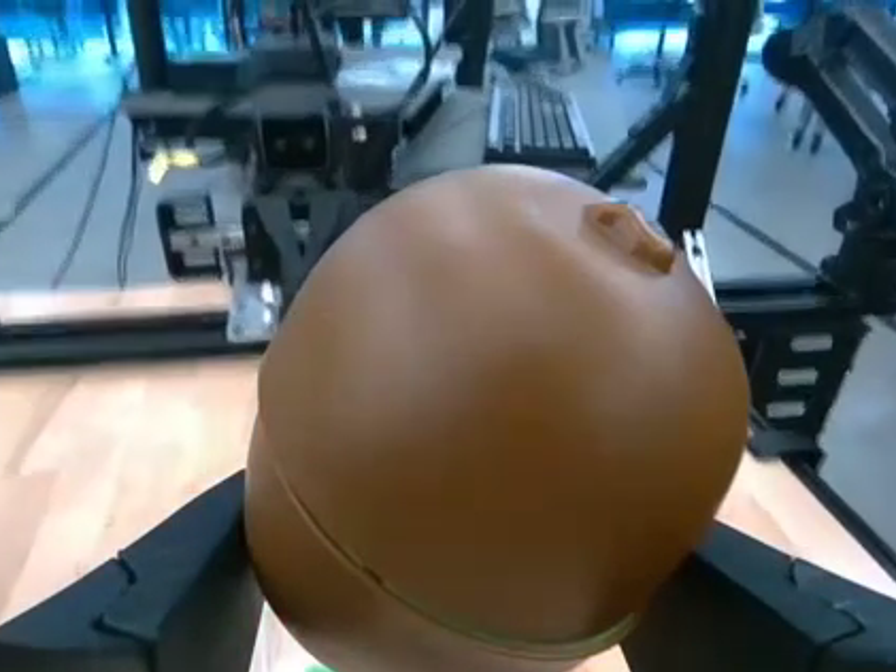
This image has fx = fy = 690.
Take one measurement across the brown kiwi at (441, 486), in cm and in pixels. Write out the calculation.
Real size ≈ 6.3 cm
Edges: (309, 650), (651, 226)
Size in pixels = sqrt((651 - 309)^2 + (650 - 226)^2) = 545 px
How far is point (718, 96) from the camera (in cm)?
59.3
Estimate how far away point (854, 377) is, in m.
2.284
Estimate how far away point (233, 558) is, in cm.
8.3
